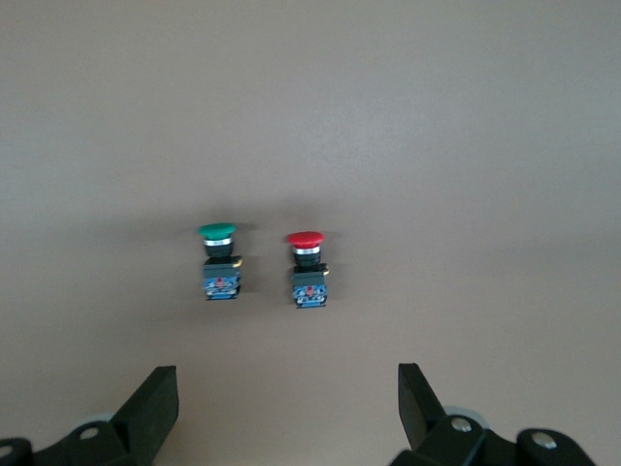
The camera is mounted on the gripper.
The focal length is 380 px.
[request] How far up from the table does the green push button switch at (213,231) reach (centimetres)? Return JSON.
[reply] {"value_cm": 2.7}
